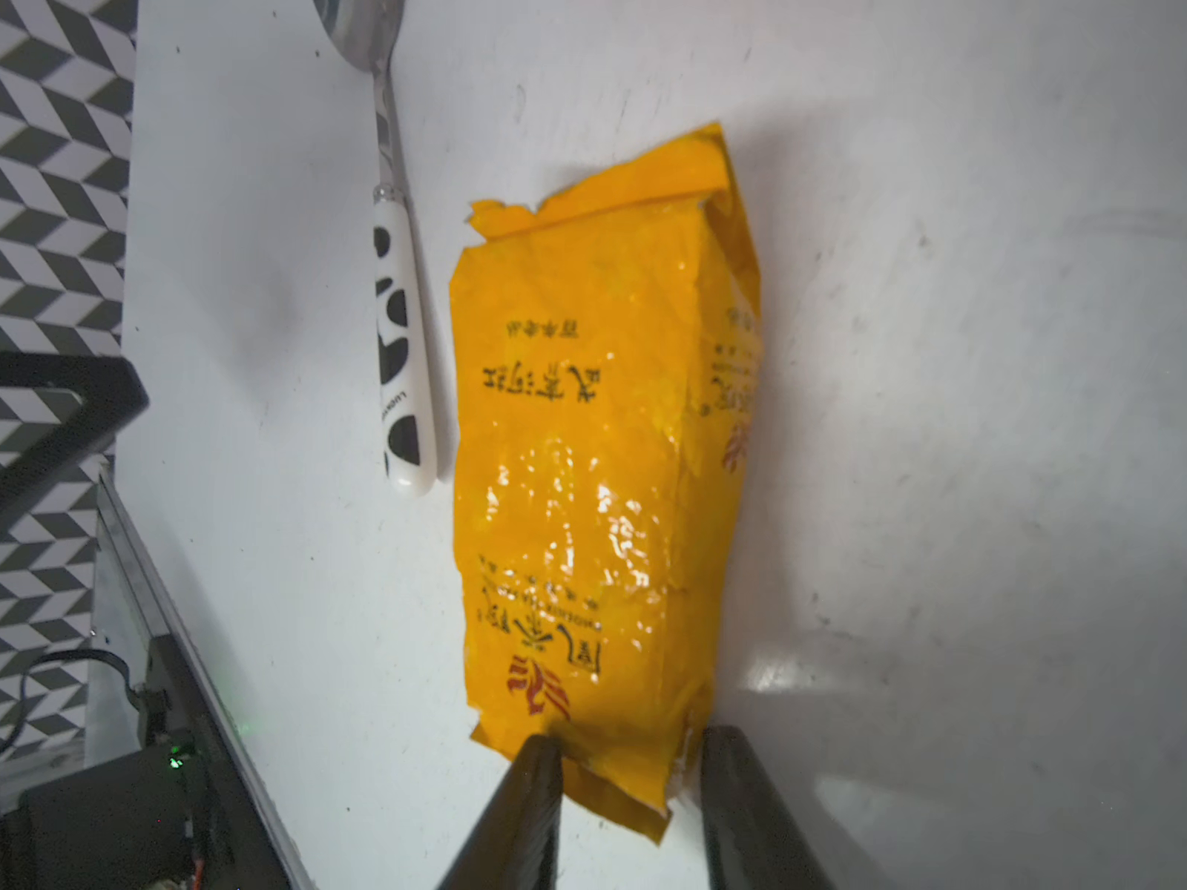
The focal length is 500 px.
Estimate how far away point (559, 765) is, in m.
0.093
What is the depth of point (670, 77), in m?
0.095
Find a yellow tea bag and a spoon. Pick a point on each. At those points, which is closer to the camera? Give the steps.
Yellow tea bag: at (606, 288), depth ~ 7.9 cm
Spoon: at (403, 412), depth ~ 13.6 cm
Compare the depths: 7.9 < 13.6
Closer: yellow tea bag
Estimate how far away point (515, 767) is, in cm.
8.2
